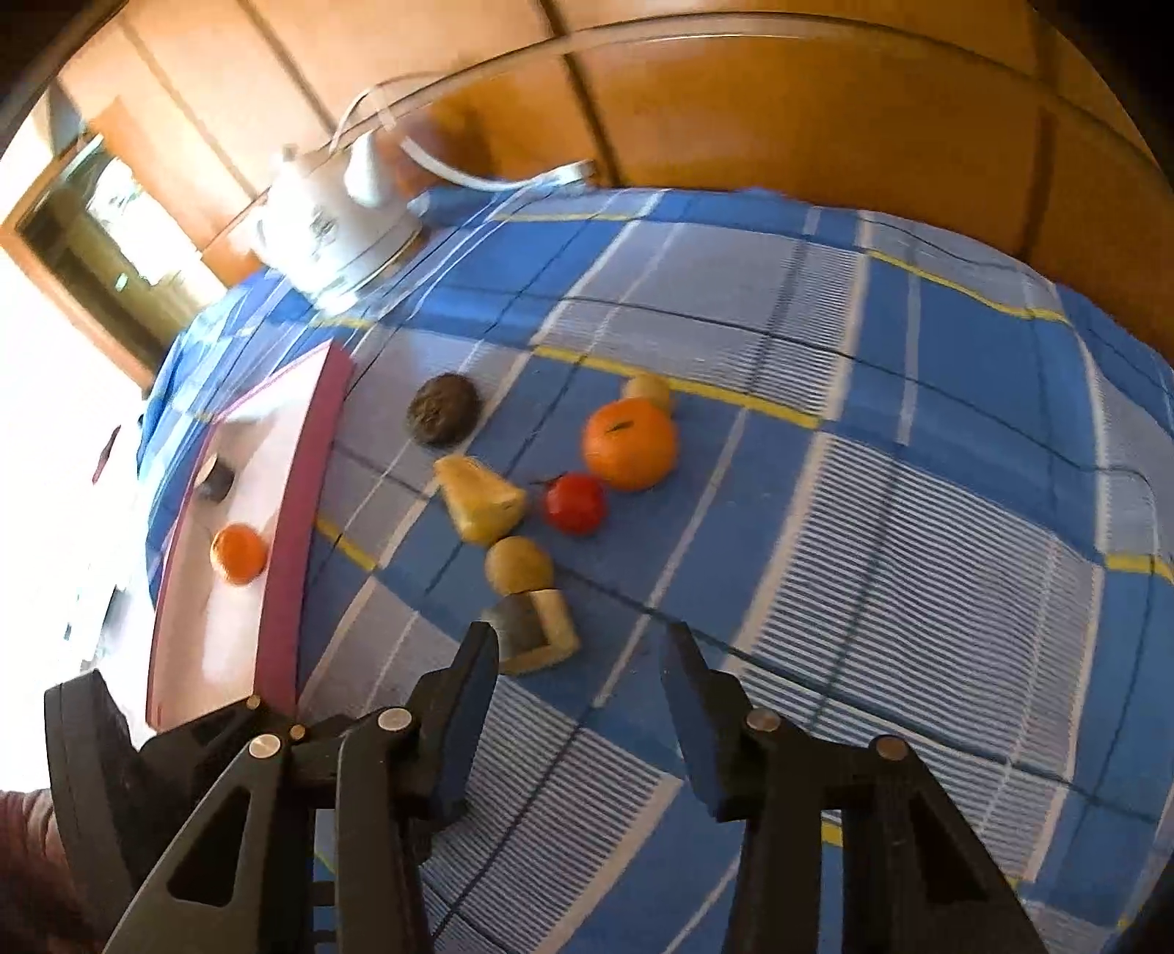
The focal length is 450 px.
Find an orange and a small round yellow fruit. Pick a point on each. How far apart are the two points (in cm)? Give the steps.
Orange: at (629, 439), depth ≈ 17.5 cm
Small round yellow fruit: at (646, 385), depth ≈ 20.0 cm
Gap across the image ≈ 3.1 cm
Depth gap = 20.0 - 17.5 = 2.5 cm
Total distance = √(gap across the image² + depth gap²) = √(3.1² + 2.5²) = 4.0 cm
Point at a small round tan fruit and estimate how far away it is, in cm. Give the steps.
Position in the image: (519, 564)
Opposite edges: (485, 570), (550, 559)
Size in pixels = √((550 - 485)² + (570 - 559)²) = 66 px
Physical size ≈ 2.8 cm
Distance = focal length · physical size / size in pixels = 450 · 2.8 / 66 = 19.1 cm
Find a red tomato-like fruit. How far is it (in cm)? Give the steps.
Position in the image: (572, 501)
Opposite edges: (543, 503), (606, 503)
Size in pixels = 606 - 543 = 63 px
Physical size ≈ 2.6 cm
Distance = focal length · physical size / size in pixels = 450 · 2.6 / 63 = 18.6 cm
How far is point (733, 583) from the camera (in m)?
0.17
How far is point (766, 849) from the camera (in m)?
0.05
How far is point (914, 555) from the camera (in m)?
0.15
